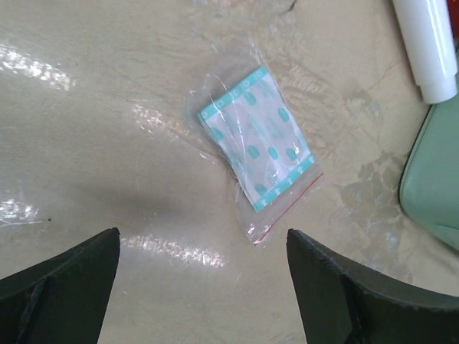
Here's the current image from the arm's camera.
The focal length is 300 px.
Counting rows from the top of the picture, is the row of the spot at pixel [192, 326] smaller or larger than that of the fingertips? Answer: larger
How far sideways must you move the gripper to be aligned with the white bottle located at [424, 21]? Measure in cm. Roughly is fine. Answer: right: 18 cm
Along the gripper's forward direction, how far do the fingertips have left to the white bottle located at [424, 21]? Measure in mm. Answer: ~177 mm
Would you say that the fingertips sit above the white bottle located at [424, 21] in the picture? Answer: no
